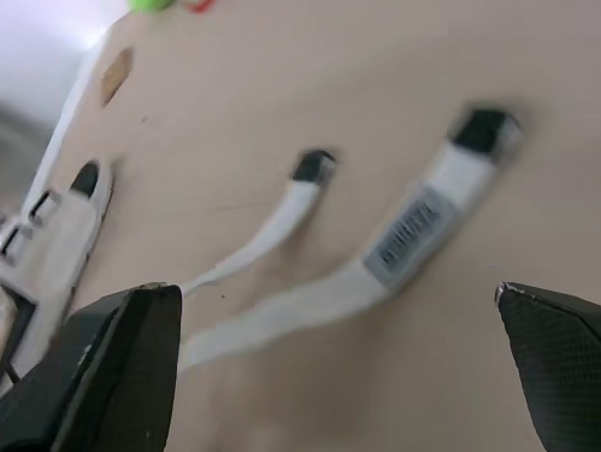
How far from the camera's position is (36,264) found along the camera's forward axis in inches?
16.56

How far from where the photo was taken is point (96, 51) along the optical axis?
86.0 centimetres

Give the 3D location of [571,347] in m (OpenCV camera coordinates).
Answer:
(0.044, 0.020, 0.075)

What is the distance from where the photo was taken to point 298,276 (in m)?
0.21

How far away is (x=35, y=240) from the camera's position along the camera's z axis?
0.42 metres

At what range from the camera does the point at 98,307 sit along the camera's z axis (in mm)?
74

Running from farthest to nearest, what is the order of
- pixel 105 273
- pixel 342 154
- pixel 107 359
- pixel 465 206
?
pixel 105 273, pixel 342 154, pixel 465 206, pixel 107 359

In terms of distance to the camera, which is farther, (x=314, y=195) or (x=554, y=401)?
(x=314, y=195)

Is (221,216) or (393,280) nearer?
(393,280)

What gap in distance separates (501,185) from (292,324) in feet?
0.32

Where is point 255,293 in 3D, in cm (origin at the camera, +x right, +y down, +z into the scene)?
(-2.1, 3.2, 22.2)

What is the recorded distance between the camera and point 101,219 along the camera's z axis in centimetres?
45.8

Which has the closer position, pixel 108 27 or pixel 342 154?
pixel 342 154

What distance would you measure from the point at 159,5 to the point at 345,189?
49.7cm

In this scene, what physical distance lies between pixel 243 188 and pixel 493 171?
0.15 m

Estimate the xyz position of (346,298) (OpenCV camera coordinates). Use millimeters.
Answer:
(17, 28, 181)

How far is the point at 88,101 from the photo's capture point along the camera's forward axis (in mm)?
774

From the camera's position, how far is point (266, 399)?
0.615ft

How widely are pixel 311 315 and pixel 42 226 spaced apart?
1.109 ft

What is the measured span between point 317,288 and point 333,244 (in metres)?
0.02

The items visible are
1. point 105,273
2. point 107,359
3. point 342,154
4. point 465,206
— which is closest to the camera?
point 107,359

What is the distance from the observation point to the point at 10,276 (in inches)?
16.07
